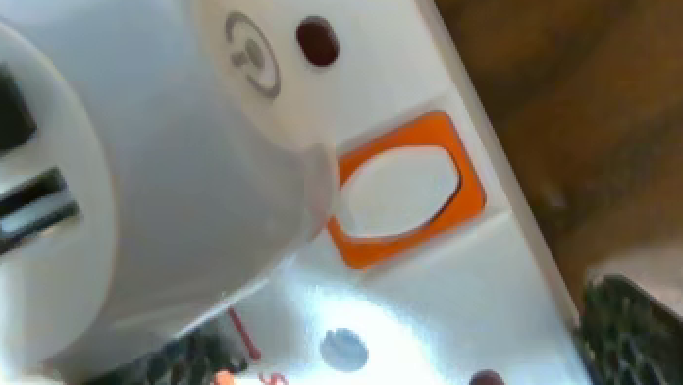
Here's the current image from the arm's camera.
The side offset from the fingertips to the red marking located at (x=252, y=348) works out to 1.6 centimeters left.
